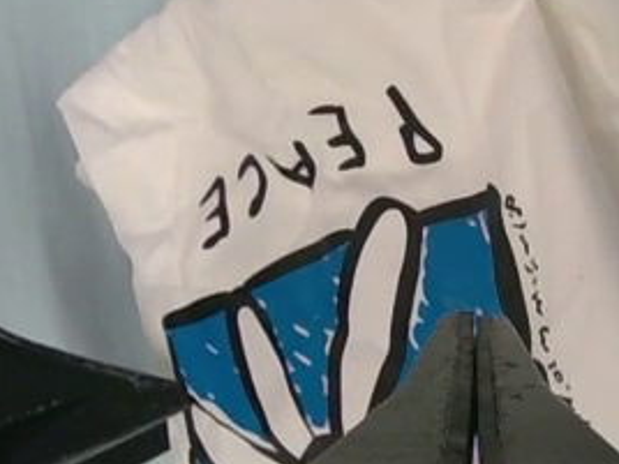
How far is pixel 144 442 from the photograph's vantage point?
46.2 cm

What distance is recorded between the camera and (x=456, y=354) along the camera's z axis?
0.123m

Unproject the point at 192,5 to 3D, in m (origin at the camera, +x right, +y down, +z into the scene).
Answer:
(-0.041, -0.082, 0.338)

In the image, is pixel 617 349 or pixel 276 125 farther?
pixel 276 125

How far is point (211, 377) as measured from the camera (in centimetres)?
40.5

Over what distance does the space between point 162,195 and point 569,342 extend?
0.708 feet

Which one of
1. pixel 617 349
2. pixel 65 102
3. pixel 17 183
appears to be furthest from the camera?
pixel 17 183

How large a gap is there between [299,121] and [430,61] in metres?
0.062

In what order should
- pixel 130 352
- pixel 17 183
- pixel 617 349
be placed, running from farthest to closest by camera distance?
pixel 17 183, pixel 130 352, pixel 617 349

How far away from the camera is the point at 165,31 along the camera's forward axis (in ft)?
1.177

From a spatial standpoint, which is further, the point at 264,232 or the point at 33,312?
the point at 33,312

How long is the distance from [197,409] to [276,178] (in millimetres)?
122

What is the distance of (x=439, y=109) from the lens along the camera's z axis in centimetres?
28.7

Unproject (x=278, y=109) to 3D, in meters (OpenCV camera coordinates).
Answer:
(-0.011, -0.044, 0.330)

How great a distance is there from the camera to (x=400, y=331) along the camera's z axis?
1.023 feet

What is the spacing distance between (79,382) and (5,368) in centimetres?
2.9

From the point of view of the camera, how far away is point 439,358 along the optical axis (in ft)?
0.398

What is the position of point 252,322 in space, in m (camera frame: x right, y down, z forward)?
(-0.022, 0.036, 0.377)

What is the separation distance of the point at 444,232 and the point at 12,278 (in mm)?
413

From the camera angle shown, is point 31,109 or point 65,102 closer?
point 65,102

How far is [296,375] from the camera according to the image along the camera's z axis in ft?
1.173

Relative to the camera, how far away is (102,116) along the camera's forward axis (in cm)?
40.6

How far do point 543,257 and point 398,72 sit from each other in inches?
3.07
